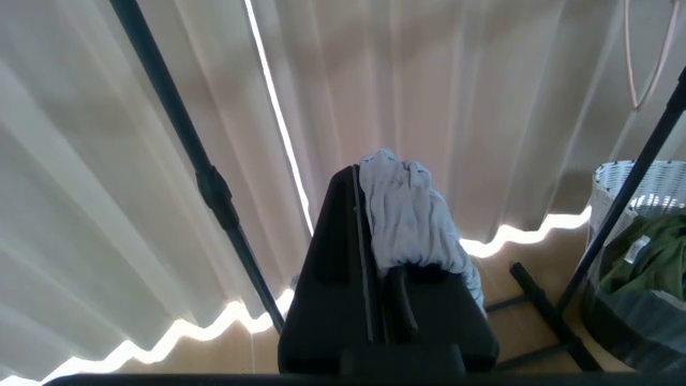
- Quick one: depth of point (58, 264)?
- 92.0 centimeters
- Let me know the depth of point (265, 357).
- 109.9 centimeters
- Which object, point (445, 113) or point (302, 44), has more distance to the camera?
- Point (445, 113)
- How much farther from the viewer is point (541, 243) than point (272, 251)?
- 21.6 centimeters
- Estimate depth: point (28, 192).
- 77.2 centimeters
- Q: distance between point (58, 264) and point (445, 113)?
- 106.9 centimeters
